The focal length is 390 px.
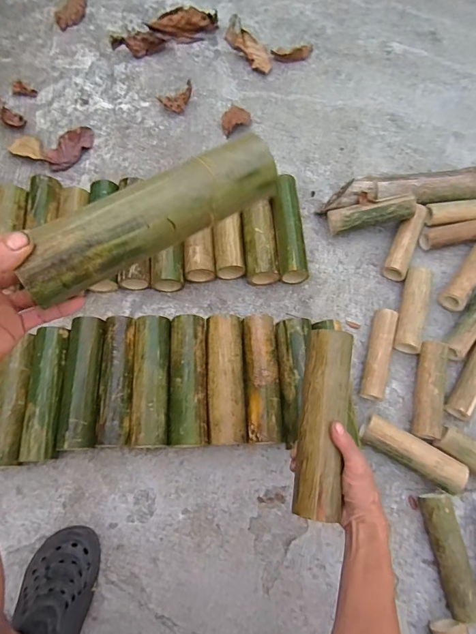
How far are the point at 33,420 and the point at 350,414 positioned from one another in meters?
0.56

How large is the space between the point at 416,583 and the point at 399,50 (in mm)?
1304

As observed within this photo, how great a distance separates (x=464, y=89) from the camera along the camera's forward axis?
105.8 centimetres

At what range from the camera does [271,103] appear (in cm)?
102.2

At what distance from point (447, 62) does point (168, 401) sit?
1.19m

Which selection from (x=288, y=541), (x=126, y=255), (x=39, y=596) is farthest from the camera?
(x=288, y=541)

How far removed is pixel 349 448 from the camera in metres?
0.47

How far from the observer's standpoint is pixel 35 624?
1.727ft

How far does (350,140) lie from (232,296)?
529mm

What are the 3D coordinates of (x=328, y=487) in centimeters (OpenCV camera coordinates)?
(11.1, 20.9, 47.5)

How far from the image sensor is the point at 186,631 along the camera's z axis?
615mm

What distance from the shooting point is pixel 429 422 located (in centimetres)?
69.1

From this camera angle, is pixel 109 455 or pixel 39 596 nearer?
pixel 39 596

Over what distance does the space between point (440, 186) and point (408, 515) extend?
0.69 metres

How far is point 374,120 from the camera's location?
101.2 centimetres

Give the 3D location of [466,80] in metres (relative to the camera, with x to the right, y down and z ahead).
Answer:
(0.634, -0.659, 1.073)

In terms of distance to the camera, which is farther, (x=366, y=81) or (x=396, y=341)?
(x=366, y=81)

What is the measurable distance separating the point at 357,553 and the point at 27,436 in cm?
54.6

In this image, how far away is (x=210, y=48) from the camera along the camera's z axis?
1085 millimetres

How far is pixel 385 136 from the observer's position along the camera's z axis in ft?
3.25

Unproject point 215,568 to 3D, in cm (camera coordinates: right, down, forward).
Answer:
(-3.7, 42.0, 64.5)

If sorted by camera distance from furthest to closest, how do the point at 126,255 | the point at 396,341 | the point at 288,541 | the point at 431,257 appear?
1. the point at 431,257
2. the point at 396,341
3. the point at 288,541
4. the point at 126,255

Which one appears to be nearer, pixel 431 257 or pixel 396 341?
pixel 396 341
